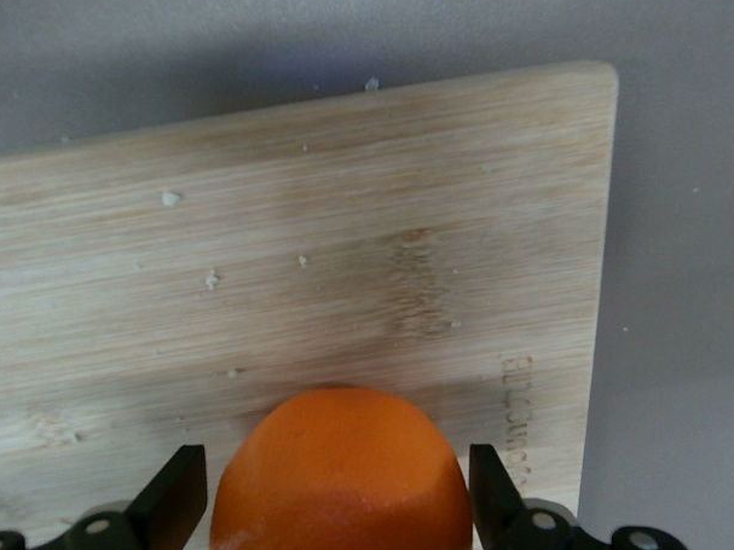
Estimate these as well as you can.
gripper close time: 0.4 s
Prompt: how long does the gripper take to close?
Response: The gripper takes 0.4 s to close.

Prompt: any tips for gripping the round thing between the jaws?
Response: grip gently, don't squash it

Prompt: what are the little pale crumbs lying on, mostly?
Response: Most of them are on the wooden board.

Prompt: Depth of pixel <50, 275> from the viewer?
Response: Looking through the camera, pixel <50, 275> is about 12.6 centimetres away.

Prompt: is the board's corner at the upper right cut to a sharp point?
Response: no, it's rounded

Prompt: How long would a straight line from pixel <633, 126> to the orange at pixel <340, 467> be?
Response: The 3D distance between pixel <633, 126> and the orange at pixel <340, 467> comes to 12.3 centimetres.

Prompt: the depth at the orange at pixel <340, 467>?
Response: The camera's distance to the orange at pixel <340, 467> comes out to 11.5 centimetres.

